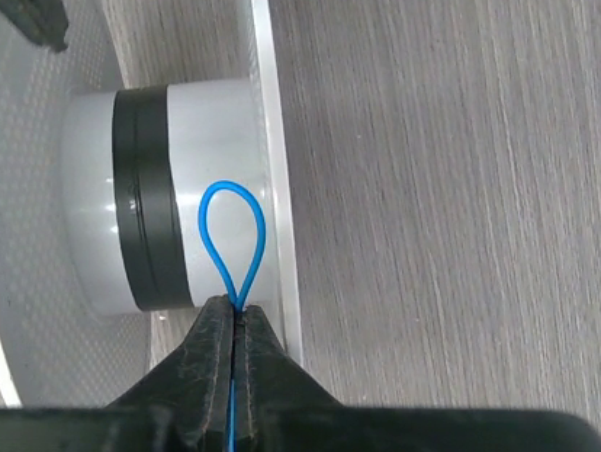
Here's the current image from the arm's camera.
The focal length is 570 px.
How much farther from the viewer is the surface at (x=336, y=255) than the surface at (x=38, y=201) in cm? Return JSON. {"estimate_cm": 17.5}
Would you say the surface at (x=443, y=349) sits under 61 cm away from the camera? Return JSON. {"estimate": true}
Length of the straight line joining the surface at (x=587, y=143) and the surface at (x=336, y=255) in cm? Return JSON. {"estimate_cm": 15.0}
